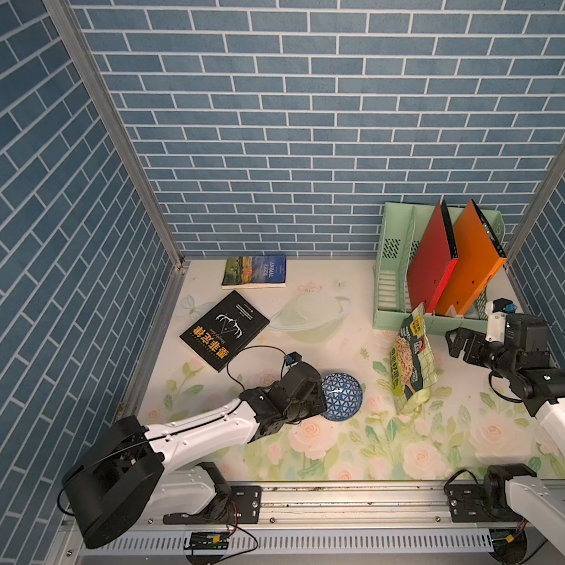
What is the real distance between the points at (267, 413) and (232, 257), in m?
0.730
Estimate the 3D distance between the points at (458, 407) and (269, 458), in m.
0.492
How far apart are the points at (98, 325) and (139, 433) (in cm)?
51.9
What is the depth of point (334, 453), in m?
0.824
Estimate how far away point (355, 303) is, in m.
1.113
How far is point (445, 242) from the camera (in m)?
0.840
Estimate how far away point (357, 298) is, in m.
1.124
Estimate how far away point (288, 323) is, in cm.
106.7
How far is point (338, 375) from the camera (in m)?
0.852
